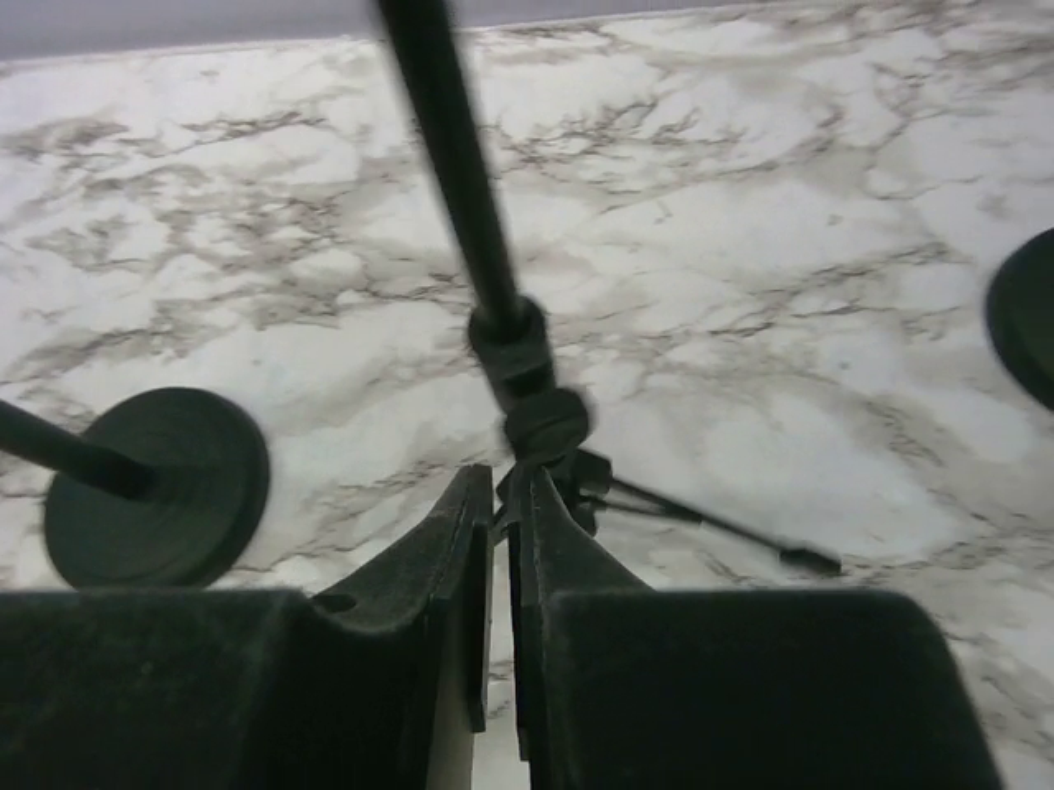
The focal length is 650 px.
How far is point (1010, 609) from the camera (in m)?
0.250
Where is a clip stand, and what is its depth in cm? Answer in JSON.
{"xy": [155, 501], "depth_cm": 29.5}
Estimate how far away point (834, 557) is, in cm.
26.6
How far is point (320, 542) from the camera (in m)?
0.297
